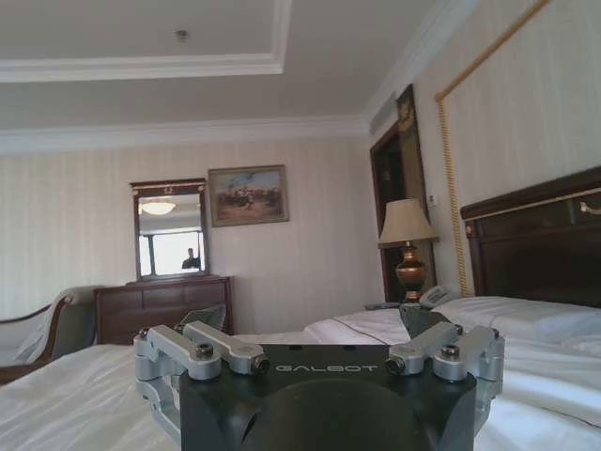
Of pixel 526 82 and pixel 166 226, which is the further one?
pixel 166 226

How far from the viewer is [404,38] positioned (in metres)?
2.673

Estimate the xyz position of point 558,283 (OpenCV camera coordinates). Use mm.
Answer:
(1118, 233, 1549)

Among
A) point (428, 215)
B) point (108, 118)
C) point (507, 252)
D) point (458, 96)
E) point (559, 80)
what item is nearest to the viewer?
point (559, 80)

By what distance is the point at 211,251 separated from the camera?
3719 millimetres

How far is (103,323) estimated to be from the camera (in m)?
3.097

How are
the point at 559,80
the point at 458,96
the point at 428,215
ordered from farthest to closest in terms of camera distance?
the point at 428,215 > the point at 458,96 > the point at 559,80

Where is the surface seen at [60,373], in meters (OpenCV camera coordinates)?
(-0.858, 0.529, 1.330)

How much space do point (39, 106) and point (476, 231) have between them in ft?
11.697

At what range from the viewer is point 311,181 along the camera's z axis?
153.86 inches

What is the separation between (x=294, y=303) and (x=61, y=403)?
2.863 metres

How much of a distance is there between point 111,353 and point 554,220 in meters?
1.968

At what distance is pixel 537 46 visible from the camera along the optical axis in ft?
5.301

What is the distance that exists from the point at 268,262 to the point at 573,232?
2.723 meters

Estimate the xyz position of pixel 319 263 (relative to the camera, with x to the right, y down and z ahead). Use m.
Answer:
(0.249, 0.362, 3.826)

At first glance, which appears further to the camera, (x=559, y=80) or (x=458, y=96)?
(x=458, y=96)

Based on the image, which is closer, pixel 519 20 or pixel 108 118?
pixel 519 20

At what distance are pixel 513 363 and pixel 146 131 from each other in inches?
151.04

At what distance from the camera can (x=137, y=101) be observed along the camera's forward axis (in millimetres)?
3227

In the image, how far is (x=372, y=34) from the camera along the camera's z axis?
258.6 centimetres

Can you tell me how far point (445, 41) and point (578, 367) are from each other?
2288 millimetres

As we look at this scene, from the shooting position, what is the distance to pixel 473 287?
2.218 m

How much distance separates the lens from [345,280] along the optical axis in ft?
12.579
